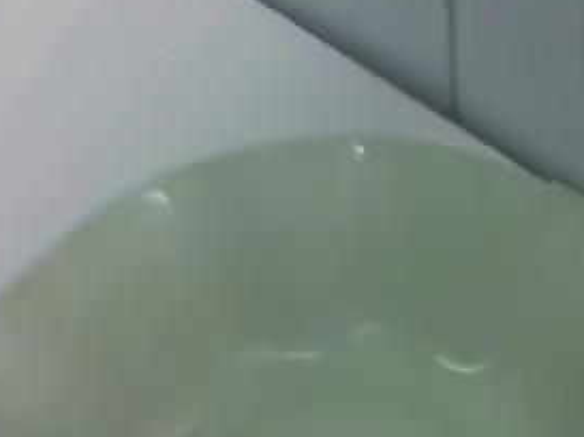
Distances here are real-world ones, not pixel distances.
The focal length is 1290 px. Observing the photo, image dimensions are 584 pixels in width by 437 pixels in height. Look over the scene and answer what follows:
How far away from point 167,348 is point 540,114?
15.3 centimetres

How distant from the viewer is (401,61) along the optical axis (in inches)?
19.80

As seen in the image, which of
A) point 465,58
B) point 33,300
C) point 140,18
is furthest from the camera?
point 140,18

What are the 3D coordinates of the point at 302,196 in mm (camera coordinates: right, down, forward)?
(3, -7, 413)

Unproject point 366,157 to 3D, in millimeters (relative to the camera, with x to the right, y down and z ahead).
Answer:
(24, -19, 411)

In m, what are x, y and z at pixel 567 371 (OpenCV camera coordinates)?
(0.085, 0.047, 0.391)

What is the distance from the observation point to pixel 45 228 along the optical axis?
0.48m

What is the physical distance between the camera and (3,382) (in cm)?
37.9

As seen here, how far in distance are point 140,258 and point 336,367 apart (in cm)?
7.2

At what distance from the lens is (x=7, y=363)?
0.38 m

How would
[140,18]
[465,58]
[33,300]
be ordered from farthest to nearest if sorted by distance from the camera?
1. [140,18]
2. [465,58]
3. [33,300]

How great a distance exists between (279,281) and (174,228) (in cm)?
3.9

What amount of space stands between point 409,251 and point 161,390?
8.9 centimetres

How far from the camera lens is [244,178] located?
41.0 centimetres

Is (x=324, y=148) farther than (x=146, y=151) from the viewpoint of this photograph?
No

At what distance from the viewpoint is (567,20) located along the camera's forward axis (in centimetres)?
41.4

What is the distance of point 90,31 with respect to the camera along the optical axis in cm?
54.8

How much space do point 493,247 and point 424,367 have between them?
0.151 feet

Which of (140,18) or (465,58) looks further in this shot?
(140,18)

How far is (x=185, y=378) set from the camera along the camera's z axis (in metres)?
0.41

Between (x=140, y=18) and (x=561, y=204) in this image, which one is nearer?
(x=561, y=204)

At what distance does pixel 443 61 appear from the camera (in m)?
0.48

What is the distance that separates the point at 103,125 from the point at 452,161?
164 millimetres
